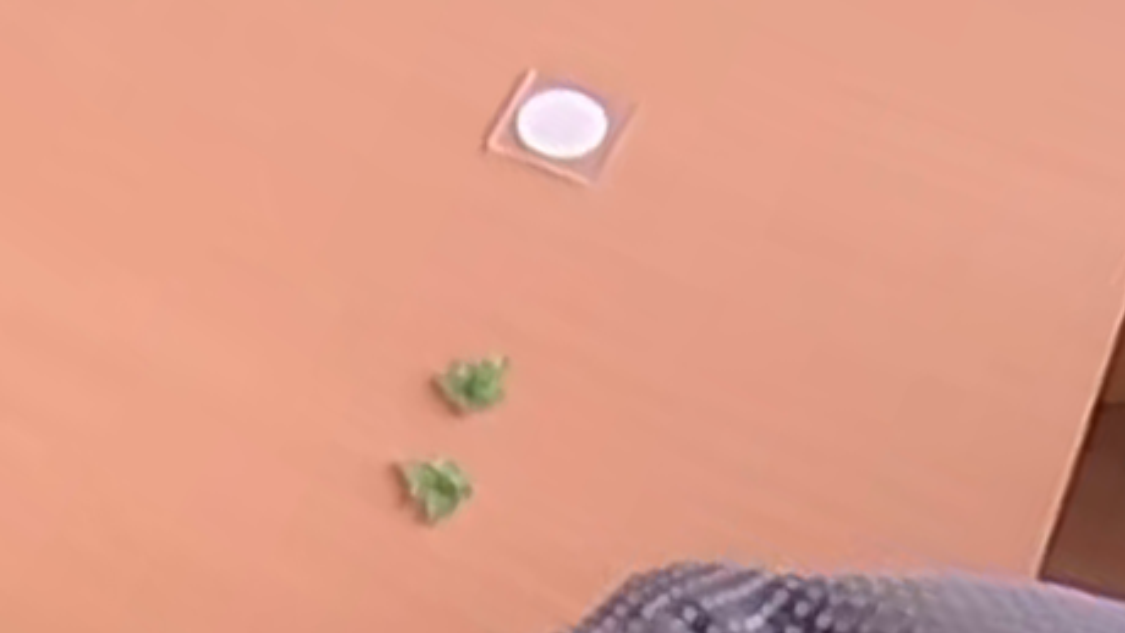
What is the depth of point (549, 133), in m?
0.490
